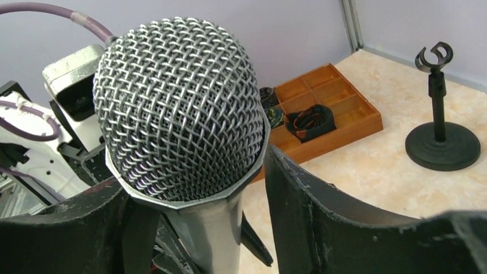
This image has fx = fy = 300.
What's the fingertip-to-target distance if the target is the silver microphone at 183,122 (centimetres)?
The straight-line distance between the gripper tips and the silver microphone at 183,122 is 7.5 cm.

